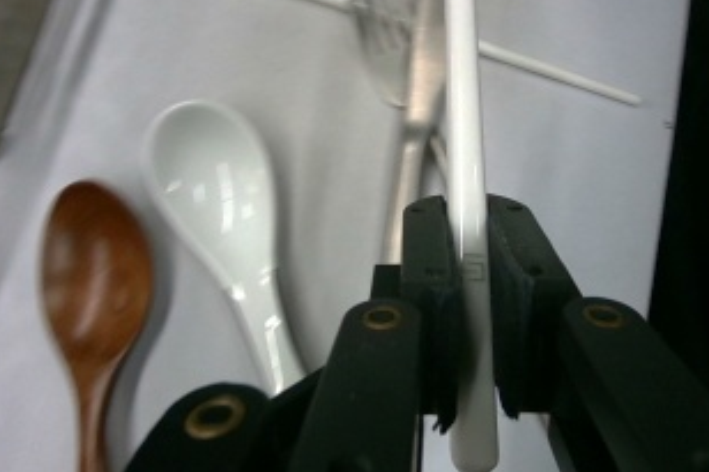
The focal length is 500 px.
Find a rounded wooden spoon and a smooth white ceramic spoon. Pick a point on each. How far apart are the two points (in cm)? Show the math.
Rounded wooden spoon: at (95, 282), depth ≈ 17.3 cm
Smooth white ceramic spoon: at (217, 203), depth ≈ 18.0 cm
Difference across the image ≈ 4.9 cm
Depth difference = 18.0 - 17.3 = 0.7 cm
Straight-line distance = √(difference across the image² + depth difference²) = √(4.9² + 0.7²) = 4.9 cm
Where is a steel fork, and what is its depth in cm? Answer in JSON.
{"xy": [387, 21], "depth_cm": 20.2}
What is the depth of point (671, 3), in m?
0.20
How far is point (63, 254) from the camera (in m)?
0.17
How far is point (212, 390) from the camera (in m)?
0.06
